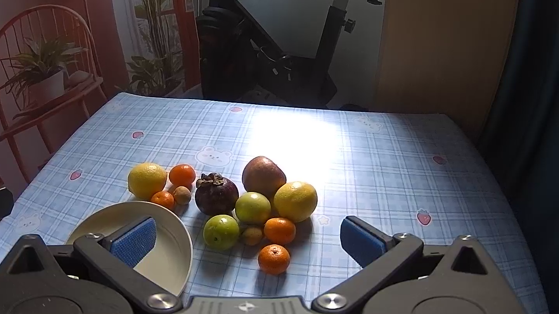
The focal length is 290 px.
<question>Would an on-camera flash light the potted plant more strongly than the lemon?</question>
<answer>no</answer>
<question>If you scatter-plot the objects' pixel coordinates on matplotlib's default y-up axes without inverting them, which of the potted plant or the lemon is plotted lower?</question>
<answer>the potted plant</answer>
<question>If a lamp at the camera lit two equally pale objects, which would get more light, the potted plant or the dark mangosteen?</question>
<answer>the dark mangosteen</answer>
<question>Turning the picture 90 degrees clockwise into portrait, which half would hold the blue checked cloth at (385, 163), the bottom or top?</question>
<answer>bottom</answer>
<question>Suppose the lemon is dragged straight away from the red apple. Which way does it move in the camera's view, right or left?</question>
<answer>left</answer>
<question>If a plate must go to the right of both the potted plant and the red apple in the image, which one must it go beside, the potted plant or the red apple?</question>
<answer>the red apple</answer>
